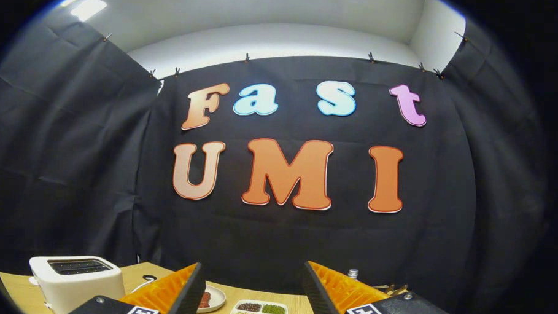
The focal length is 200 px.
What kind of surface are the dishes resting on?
A light wooden table

What's the additional depth of the surface at (309, 85) compared with the surface at (317, 250)? Answer in inches.
13.9 inches

From the viewpoint of this shot, is the surface at (116, 82) under 80 inches away? Yes or no?
yes

need distance the white divided dish at pixel (258, 313) to the surface at (309, 85)
Answer in inches.
46.7 inches

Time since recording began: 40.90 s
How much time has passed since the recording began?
40.90 seconds have passed since the recording began.

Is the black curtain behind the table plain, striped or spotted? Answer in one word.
Plain

Please report the distance between the lens and the white divided dish at pixel (258, 313). Answer in inches.
15.2 inches

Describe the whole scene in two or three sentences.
A wooden table stands in front of a black curtain decorated with large colourful letters that spell "Fast UMI". A white toaster-like appliance sits on the left, with a plate and a small dish of food near the middle. The two orange and black fingers of a gripper reach in from the bottom of the view.

